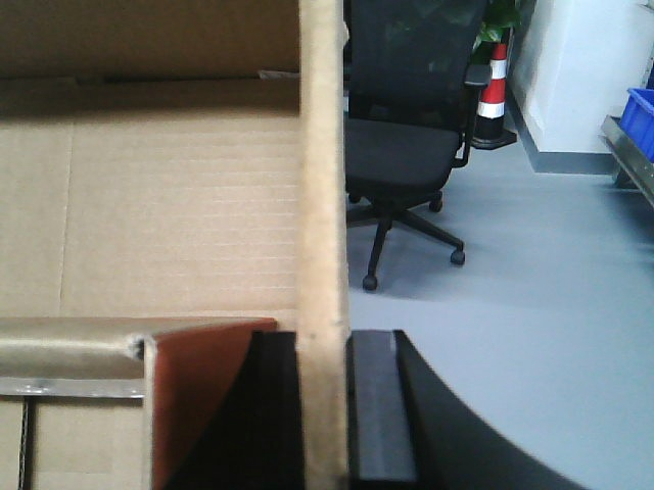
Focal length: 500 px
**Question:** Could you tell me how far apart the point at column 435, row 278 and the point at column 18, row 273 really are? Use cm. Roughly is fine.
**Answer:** about 141 centimetres

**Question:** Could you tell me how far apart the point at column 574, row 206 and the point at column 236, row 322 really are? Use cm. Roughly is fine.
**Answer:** about 189 centimetres

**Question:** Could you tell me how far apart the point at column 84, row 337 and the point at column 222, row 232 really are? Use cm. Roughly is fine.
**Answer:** about 14 centimetres

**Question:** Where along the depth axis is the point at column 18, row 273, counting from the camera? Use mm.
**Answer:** about 300 millimetres

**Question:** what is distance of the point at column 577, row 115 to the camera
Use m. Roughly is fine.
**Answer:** about 1.90 metres

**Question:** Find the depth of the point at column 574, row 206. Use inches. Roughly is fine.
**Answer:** about 73 inches

